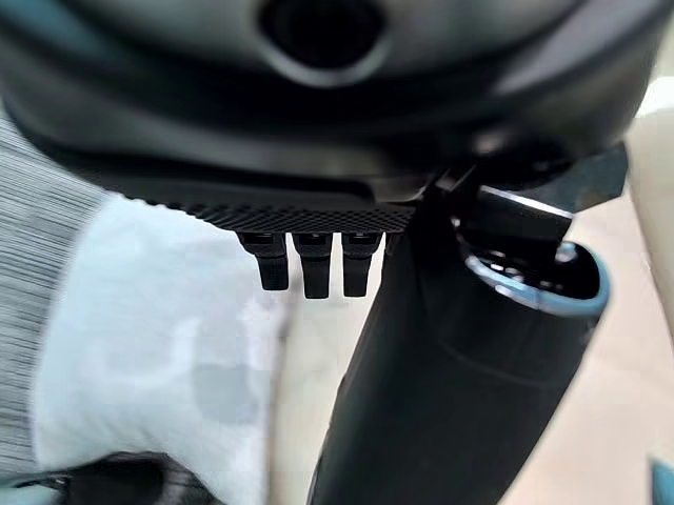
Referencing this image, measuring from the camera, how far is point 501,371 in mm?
65

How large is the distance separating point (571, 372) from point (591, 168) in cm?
4.4

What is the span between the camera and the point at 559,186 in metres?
0.064

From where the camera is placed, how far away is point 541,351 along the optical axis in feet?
0.206

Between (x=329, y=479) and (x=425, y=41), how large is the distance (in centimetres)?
11.1

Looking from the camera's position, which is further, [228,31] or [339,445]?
[339,445]

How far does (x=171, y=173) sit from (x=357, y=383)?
69mm

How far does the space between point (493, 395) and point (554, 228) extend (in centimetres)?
3.7

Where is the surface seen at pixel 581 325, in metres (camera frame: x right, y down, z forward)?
(0.046, 0.012, 0.064)

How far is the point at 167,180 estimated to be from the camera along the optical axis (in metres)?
0.063

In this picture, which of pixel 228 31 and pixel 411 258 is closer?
pixel 228 31

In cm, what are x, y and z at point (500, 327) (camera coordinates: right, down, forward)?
(2.8, 1.2, 6.1)

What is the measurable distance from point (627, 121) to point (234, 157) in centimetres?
7.6

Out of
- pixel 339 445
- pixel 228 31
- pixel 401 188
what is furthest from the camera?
pixel 339 445

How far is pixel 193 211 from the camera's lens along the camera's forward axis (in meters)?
0.078

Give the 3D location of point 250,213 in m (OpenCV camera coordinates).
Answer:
(-0.024, -0.012, 0.075)

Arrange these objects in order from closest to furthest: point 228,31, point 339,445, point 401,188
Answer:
point 228,31, point 401,188, point 339,445

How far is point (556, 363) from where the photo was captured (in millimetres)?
65

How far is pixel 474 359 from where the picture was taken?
0.065 m

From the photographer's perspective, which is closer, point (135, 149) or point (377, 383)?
point (135, 149)

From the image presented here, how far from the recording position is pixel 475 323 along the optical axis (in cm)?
6.2

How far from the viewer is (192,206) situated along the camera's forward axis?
7.5 centimetres

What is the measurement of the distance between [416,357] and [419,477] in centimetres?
3.5
